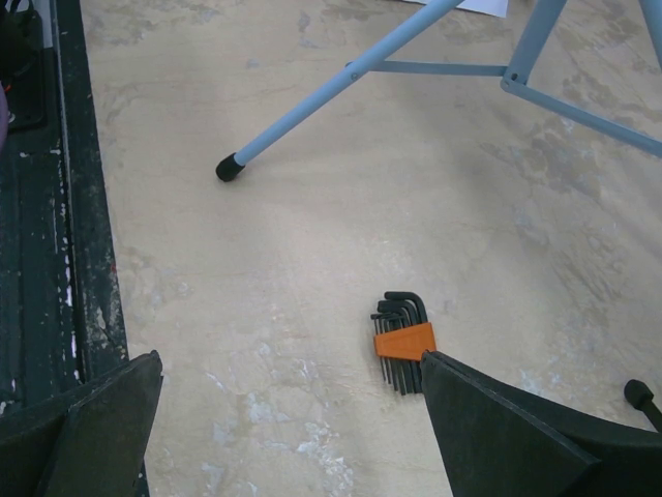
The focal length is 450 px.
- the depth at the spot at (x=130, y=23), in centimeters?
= 54
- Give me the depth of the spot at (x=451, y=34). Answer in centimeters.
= 54
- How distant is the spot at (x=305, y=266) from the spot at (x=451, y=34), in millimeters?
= 346
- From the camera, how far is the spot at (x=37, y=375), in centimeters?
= 33
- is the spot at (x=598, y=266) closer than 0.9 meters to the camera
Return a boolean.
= True
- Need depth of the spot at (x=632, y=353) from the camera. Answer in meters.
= 0.36
